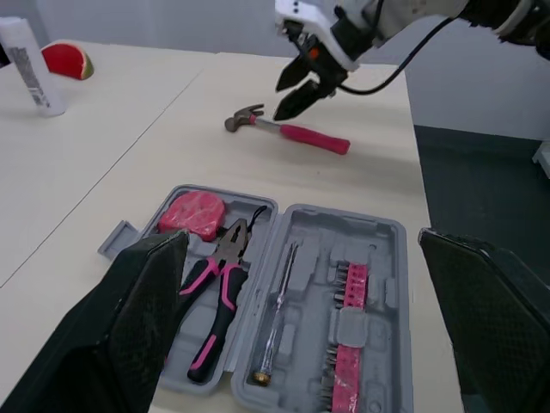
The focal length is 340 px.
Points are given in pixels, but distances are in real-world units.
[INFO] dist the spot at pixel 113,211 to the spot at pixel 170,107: 0.244 m
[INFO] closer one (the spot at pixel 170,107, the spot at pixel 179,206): The spot at pixel 179,206
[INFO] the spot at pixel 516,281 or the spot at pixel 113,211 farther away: The spot at pixel 113,211
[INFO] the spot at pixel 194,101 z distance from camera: 0.566 m
